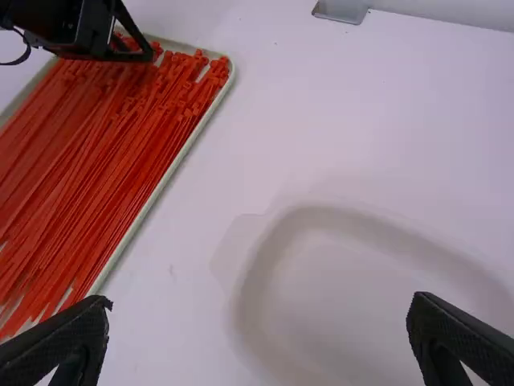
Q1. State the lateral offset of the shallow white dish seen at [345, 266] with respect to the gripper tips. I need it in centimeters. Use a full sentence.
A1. Relative to the jaws, the side-to-side position of the shallow white dish seen at [345, 266] is 7.2 cm to the right.

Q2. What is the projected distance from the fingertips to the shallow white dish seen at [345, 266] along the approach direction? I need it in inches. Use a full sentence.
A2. The shallow white dish seen at [345, 266] lies ahead of the gripper tips, along the gripper axis, by 5.6 in.

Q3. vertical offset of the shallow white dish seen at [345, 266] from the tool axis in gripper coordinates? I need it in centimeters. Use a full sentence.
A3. In the end effector's frame, the vertical correction needed to align with the shallow white dish seen at [345, 266] is 9.5 cm down.

